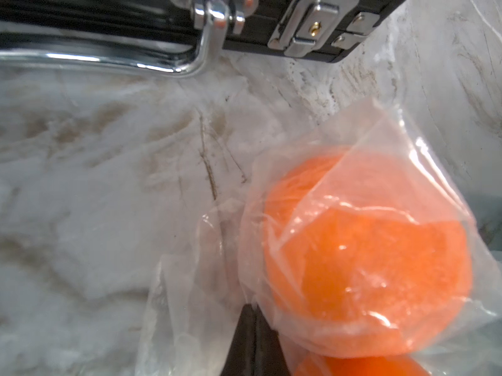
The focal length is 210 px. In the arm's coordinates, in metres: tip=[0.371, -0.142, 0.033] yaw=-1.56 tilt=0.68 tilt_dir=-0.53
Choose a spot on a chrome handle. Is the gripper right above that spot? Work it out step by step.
Chrome handle: pixel (29, 50)
Spot straight below the gripper: (243, 299)
Gap right in the picture ≈ -0.090 m
Gap up in the picture ≈ 0.102 m
Picture right, in the arm's axes = (cos(yaw), sin(yaw)) = (cos(-1.56), sin(-1.56)) = (0.011, -1.000)
Picture up, in the arm's axes = (-sin(yaw), cos(yaw)) = (1.000, 0.011)
Move = gap right × picture right + gap up × picture up = -0.090 × (0.011, -1.000) + 0.102 × (1.000, 0.011) = (0.101, 0.091) m
New position = tip + move = (0.371, -0.142) + (0.101, 0.091) = (0.472, -0.051) m
Distance to move = √(0.101² + 0.091²) = 0.136 m
Lined up (within 0.02 m)? 0.136 ≥ 0.02, so no
